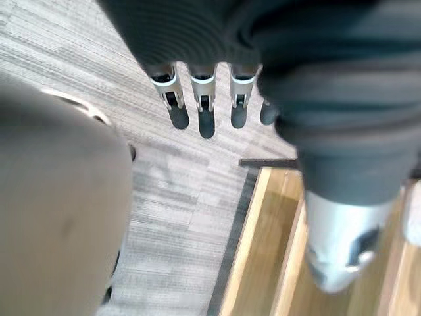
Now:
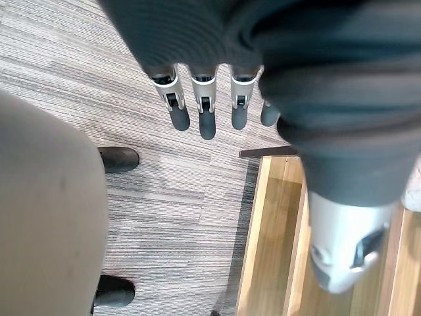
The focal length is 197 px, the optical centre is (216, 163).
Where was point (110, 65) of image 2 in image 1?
[118, 57]
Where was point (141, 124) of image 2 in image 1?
[141, 120]
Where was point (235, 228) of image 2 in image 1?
[226, 238]
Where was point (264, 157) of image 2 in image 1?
[264, 168]
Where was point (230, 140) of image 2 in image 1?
[231, 147]
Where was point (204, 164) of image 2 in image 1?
[201, 168]
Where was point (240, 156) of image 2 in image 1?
[239, 164]
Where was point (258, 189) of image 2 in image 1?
[254, 200]
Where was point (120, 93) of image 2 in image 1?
[124, 86]
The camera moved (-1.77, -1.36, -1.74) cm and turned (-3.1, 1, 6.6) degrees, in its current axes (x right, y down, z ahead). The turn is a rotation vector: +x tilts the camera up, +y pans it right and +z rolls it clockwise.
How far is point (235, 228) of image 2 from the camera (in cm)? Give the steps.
In image 1: (226, 238)
Lens distortion: small
Corrected for the turn = (226, 238) rotated by (3.1, -1, -6.6) degrees = (230, 225)
Shift in x = 230 - 235 = -5 px, too small to triangulate
Depth by eye: about 64.6 cm
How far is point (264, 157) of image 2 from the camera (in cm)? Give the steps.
In image 1: (264, 168)
Lens distortion: small
Corrected for the turn = (264, 168) rotated by (3.1, -1, -6.6) degrees = (260, 152)
Shift in y = 152 - 157 = -5 px, too small to triangulate
Depth by eye: about 57.0 cm
